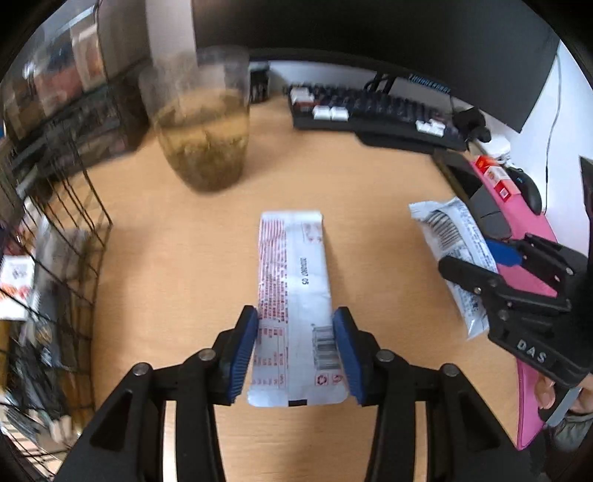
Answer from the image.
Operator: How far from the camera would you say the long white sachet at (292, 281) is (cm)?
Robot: 13.7cm
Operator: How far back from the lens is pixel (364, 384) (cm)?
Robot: 6.4cm
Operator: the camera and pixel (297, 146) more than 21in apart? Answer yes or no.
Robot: No
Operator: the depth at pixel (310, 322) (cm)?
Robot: 12.5cm
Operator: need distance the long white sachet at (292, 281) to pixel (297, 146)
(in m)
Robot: 0.178m
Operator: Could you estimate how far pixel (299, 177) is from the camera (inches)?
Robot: 8.6in
